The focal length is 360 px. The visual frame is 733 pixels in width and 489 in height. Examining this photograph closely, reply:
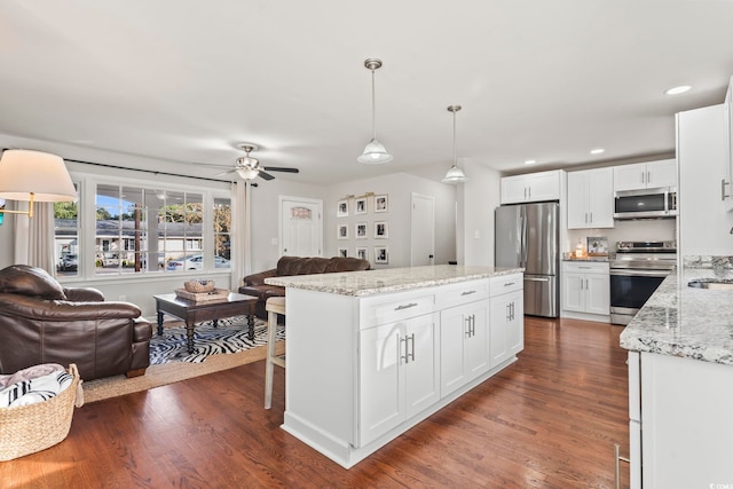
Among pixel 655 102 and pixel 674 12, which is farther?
pixel 655 102

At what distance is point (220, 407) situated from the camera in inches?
96.6

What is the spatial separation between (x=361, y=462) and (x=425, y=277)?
3.67ft

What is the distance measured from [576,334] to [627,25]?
11.2 ft

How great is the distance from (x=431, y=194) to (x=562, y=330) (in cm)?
326

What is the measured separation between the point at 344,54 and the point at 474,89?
1151mm

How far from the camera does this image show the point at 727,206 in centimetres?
250

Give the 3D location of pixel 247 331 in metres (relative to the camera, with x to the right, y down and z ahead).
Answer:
(-1.48, 1.09, 4.48)

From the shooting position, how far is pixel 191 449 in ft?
6.40

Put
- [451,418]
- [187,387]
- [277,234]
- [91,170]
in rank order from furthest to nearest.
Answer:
[277,234], [91,170], [187,387], [451,418]

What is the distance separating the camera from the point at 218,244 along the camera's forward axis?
5.93 metres

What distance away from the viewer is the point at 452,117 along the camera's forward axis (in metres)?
3.48

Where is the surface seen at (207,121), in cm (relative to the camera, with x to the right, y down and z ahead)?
(-158, -122, 357)

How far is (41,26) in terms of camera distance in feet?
6.65

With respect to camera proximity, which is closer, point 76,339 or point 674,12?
point 674,12

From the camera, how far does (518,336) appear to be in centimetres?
335

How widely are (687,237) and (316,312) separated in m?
3.00

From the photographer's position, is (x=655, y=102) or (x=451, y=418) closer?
(x=451, y=418)

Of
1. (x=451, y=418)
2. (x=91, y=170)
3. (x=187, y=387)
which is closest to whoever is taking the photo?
(x=451, y=418)

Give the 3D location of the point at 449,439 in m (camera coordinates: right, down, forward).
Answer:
(0.48, 1.11, 2.05)

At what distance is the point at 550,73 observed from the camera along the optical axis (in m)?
2.61

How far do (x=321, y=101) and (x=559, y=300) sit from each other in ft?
14.5

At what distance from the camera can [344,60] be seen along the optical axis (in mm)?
2400
